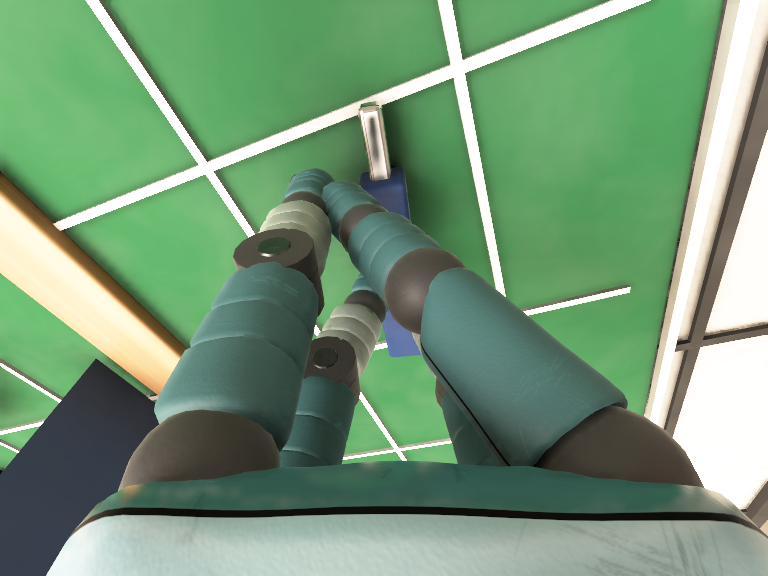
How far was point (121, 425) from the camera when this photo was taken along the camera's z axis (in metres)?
0.218

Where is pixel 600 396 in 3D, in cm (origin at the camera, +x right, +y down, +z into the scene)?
(2.8, 1.4, 4.5)

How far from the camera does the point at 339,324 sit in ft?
0.366

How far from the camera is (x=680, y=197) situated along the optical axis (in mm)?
145

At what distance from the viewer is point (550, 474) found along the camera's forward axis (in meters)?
0.040

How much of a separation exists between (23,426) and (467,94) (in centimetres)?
37.5

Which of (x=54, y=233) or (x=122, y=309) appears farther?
(x=122, y=309)

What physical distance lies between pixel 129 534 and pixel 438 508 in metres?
0.028

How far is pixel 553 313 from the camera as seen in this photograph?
0.187 m

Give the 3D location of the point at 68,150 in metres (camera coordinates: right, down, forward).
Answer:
(-0.123, -0.053, 0.137)

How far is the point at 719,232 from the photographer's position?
6.20 inches

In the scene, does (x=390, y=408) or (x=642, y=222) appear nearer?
(x=642, y=222)

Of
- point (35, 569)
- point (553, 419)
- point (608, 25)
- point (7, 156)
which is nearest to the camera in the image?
point (553, 419)

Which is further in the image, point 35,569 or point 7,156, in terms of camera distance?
point 35,569

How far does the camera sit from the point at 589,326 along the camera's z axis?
19.3 cm

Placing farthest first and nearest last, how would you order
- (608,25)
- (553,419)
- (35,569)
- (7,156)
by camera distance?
1. (35,569)
2. (7,156)
3. (608,25)
4. (553,419)

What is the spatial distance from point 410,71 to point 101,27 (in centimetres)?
10.0

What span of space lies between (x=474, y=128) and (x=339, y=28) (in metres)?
0.055

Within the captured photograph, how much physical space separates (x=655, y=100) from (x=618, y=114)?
12mm

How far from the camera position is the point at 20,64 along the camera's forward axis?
0.119 m

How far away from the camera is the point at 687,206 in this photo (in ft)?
0.483

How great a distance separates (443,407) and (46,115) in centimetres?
17.3

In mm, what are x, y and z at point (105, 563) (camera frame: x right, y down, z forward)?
(-24, 24, 30)
